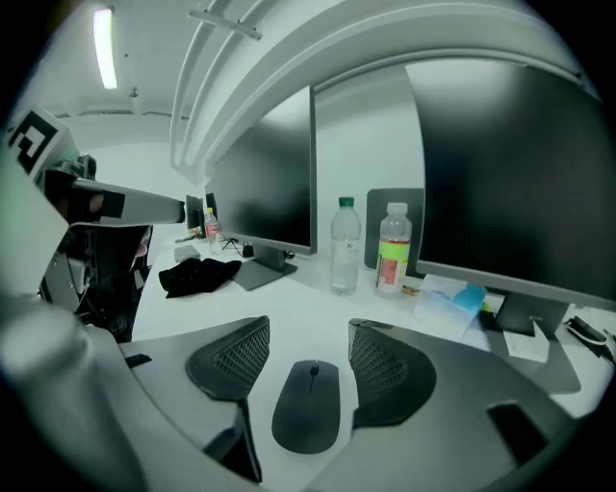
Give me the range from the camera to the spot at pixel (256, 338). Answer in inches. Somewhere near 3.6 in.
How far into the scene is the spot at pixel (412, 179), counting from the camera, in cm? Close to 49.2 cm.
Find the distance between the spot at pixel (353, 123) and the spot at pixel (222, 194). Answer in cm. 70.1 cm or so.
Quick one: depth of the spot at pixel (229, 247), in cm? About 80.2 cm.
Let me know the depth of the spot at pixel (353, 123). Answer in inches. 22.9 in or so.
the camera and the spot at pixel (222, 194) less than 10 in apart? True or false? False.
